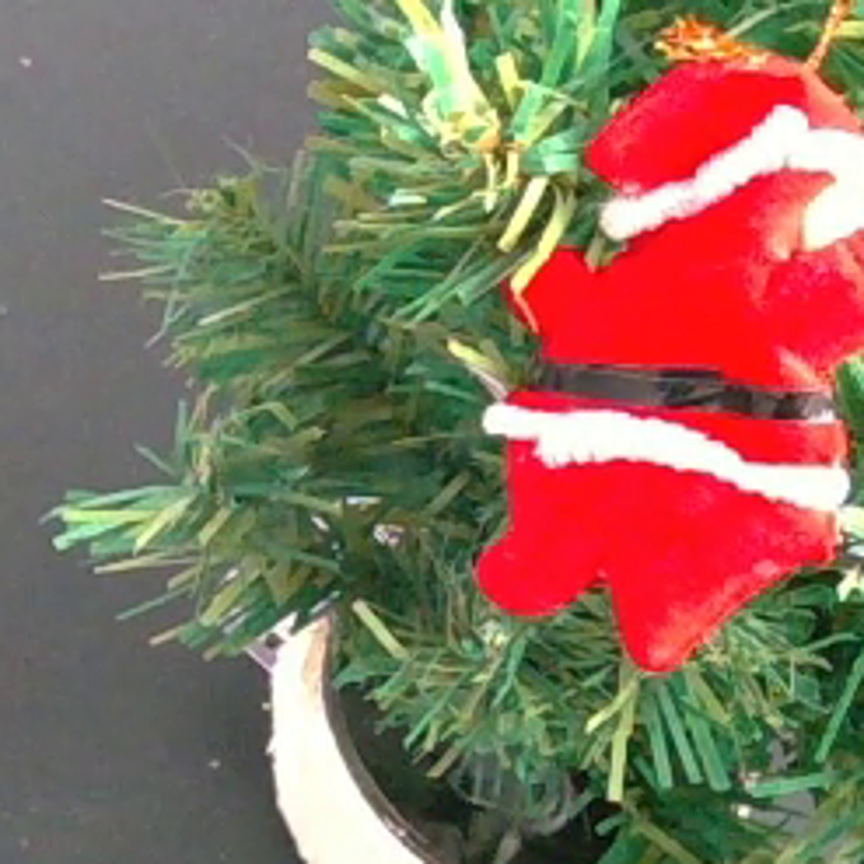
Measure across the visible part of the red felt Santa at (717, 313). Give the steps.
True size ≈ 5.0 cm
Endpoints: (599, 591), (817, 79)
Size in the image = sqrt((817 - 599)^2 + (591 - 79)^2) = 556 px
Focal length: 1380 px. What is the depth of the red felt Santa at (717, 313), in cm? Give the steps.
Distance = focal length * true size / size in the image = 1380 * 5.0 / 556 = 12.4 cm
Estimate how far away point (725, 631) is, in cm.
16.6
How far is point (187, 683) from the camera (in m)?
0.363
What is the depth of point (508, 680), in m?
0.185
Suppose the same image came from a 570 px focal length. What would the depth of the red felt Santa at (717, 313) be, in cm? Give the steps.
Distance = focal length * true size / size in the image = 570 * 5.0 / 556 = 5.1 cm
